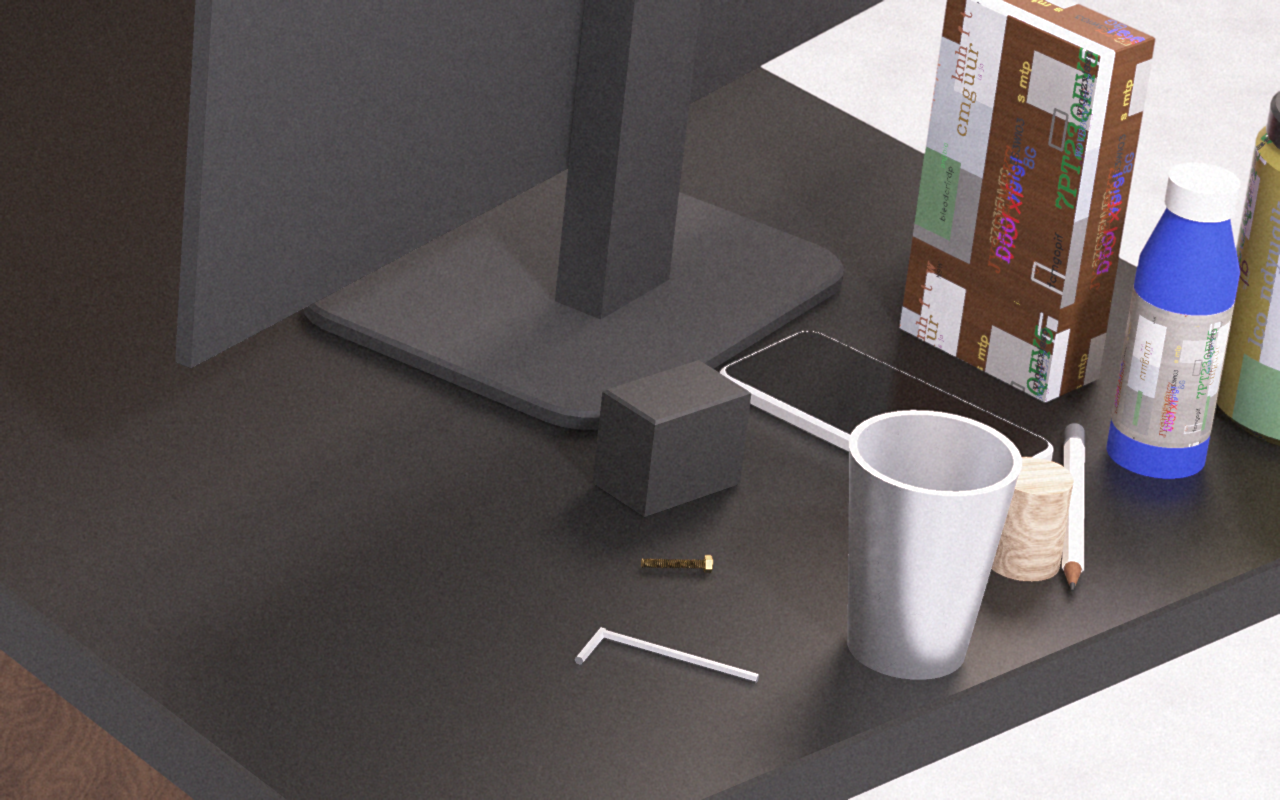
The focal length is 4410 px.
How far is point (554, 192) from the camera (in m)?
2.064
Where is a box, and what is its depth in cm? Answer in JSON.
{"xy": [1026, 189], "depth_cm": 191.9}
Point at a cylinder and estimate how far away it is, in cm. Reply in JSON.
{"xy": [1035, 522], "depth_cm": 179.4}
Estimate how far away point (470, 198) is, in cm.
187.6
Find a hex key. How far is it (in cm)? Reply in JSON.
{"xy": [664, 653], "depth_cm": 172.4}
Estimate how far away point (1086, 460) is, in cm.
190.4
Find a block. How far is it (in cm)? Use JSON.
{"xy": [671, 438], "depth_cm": 181.0}
